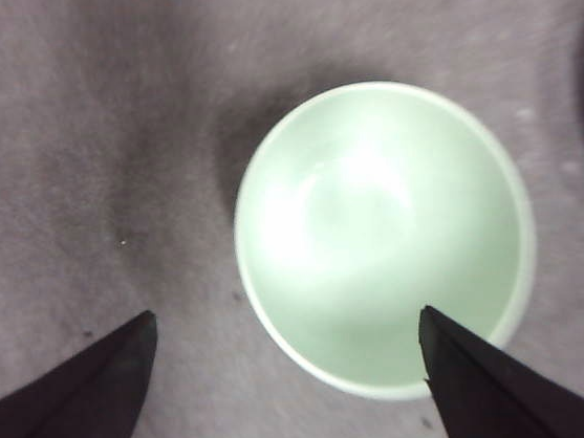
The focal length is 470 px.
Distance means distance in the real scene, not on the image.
The point at x=557, y=307 and the point at x=310, y=299 sit about 15.5 centimeters from each other.
The point at x=310, y=299 has a depth from the camera of 24.1 centimeters.
In this image, the depth of the point at x=468, y=87 is roughly 28.7 centimeters.
The point at x=280, y=228 sits 24.2 centimeters from the camera.
The 3D distance between the point at x=383, y=179 and the point at x=280, y=228 comes to 6.5 centimeters.
The point at x=239, y=306 appears at a camera distance of 25.2 centimeters.
